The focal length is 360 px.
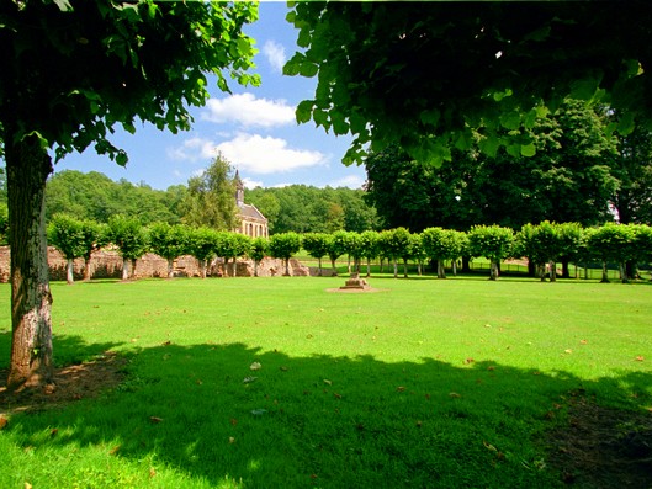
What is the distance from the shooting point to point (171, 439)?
3.38m

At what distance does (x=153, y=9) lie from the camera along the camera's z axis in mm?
3436

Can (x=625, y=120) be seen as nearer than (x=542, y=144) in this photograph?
Yes

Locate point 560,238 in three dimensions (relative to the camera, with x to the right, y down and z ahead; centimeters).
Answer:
(1900, -49, 2981)

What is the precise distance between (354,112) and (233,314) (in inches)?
371

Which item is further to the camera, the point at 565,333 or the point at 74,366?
the point at 565,333

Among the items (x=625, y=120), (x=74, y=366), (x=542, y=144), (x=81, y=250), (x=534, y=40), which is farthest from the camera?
(x=542, y=144)

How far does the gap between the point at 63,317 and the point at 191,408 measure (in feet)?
30.1

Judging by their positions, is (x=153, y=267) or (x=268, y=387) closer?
(x=268, y=387)

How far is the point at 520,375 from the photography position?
18.1 ft

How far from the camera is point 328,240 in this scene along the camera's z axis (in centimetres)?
4039

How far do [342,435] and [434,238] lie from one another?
3164 centimetres

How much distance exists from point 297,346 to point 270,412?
3.15 meters

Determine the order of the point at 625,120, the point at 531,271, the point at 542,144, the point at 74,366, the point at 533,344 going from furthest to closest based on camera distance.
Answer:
the point at 531,271
the point at 542,144
the point at 533,344
the point at 74,366
the point at 625,120

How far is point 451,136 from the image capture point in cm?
374

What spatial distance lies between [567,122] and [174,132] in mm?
40895

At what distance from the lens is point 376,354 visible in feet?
21.9

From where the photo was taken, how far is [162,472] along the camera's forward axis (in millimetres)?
2864

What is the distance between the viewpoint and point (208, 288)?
22007 mm

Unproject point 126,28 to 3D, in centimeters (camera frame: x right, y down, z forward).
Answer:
(-197, -213, 352)

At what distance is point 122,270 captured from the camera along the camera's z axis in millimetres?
33465

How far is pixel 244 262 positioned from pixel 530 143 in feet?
138

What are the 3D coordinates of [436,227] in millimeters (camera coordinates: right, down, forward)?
(11431, -1769, 37655)
